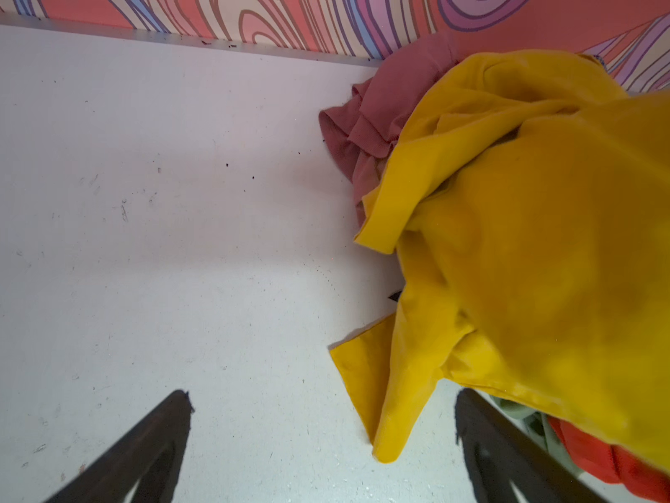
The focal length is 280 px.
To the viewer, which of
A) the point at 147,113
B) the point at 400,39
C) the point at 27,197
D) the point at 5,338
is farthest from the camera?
the point at 400,39

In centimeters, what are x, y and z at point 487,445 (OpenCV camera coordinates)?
(4.1, 4.9, 7.8)

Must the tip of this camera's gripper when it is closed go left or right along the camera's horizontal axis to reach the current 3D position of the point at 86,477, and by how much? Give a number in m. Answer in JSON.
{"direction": "left", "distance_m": 0.050}

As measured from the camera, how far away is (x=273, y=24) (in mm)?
358

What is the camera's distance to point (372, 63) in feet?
1.323

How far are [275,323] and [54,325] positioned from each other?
184 millimetres

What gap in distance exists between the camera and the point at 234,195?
29.1 centimetres

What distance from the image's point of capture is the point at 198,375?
0.784ft

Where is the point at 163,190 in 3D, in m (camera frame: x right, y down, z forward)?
(-0.175, -0.059, 0.276)

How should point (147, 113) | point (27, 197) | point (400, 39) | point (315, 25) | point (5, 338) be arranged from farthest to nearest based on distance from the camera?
point (400, 39)
point (315, 25)
point (147, 113)
point (27, 197)
point (5, 338)

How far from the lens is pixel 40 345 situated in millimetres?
219

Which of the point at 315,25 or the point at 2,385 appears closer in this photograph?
the point at 2,385

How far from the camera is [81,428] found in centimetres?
21.2

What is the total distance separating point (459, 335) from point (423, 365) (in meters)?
0.029

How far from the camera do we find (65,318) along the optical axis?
8.99 inches

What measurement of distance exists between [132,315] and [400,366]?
23.0 cm

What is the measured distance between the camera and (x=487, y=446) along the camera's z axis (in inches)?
3.08

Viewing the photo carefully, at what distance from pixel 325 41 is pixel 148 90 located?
237mm

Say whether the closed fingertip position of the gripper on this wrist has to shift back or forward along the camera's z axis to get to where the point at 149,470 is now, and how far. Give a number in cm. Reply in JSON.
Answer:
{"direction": "back", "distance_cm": 1.9}

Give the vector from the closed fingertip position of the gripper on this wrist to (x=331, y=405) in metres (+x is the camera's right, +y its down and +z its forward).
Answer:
(0.002, 0.081, 0.162)

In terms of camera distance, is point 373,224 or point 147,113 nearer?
point 373,224

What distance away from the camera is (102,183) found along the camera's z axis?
0.870 ft

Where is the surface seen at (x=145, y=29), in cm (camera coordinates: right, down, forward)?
(-24.3, -26.5, 34.2)

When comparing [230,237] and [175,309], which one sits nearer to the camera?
[175,309]

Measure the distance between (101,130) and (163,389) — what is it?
0.252m

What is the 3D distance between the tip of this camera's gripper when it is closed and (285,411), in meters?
0.177

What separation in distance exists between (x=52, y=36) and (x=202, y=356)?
377 mm
